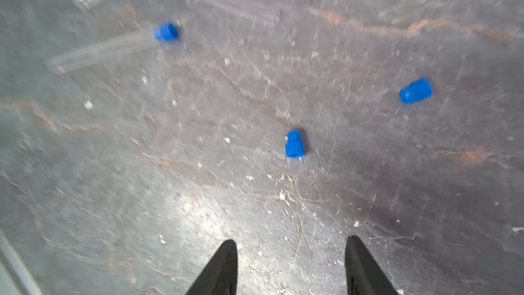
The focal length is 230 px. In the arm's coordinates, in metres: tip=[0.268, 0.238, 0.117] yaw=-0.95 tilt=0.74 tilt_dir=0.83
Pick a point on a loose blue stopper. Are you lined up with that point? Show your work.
Loose blue stopper: pixel (295, 143)
Going straight down, the gripper lands at: (310, 225)
Offset right in the picture ≈ -0.012 m
Offset up in the picture ≈ 0.063 m
Picture right, in the arm's axes = (cos(yaw), sin(yaw)) = (cos(-0.95), sin(-0.95)) = (0.582, -0.813)
Picture up, in the arm's axes = (-sin(yaw), cos(yaw)) = (0.813, 0.582)
Move = offset right × picture right + offset up × picture up = -0.012 × (0.582, -0.813) + 0.063 × (0.813, 0.582) = (0.044, 0.046) m
Target = tip + move = (0.268, 0.238) + (0.044, 0.046) = (0.312, 0.284) m
Distance to move = √(0.044² + 0.046²) = 0.064 m
Lined up (within 0.02 m)? 0.064 ≥ 0.02, so no
